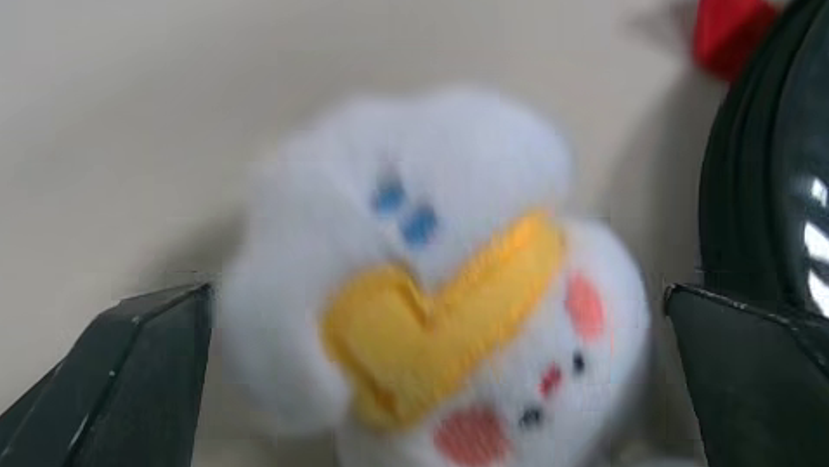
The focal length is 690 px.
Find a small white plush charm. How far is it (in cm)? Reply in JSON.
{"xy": [432, 332], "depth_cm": 9.4}
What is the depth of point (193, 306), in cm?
9.4
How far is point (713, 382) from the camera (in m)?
0.093
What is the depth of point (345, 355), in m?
0.096
